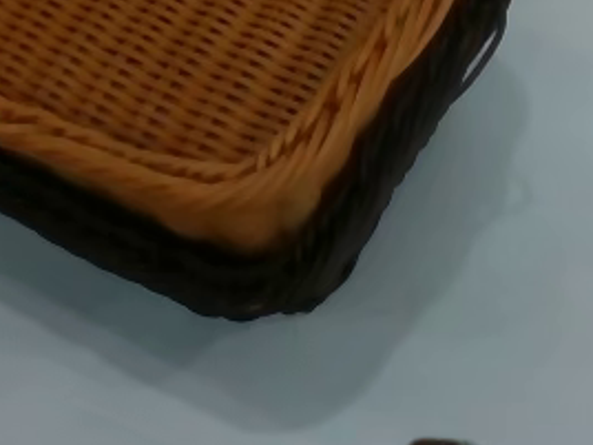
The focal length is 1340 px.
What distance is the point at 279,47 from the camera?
1.815 feet

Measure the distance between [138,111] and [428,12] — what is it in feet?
0.551

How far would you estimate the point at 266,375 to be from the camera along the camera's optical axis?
0.516 metres

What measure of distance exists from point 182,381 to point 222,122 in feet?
0.339

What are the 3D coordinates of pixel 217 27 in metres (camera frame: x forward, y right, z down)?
(0.560, -0.033, -0.082)

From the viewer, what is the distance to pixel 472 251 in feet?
1.759

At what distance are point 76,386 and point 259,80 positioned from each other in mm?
141

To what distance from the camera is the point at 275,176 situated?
1.264ft

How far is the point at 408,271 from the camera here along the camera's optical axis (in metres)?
0.534

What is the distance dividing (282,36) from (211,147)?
61mm

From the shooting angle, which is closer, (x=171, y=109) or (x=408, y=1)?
(x=408, y=1)

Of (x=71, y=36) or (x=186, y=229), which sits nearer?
(x=186, y=229)

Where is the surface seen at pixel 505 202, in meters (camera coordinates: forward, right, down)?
(0.546, 0.085, -0.008)

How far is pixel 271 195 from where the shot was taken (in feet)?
1.276

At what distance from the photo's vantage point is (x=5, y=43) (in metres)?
0.565

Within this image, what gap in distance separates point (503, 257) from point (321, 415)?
0.097m

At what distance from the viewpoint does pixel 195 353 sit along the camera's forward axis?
0.524 m

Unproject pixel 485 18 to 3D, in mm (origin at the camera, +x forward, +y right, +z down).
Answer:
(475, 67, -73)

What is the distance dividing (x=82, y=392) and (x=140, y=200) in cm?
13.5

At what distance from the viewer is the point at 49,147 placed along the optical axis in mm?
413
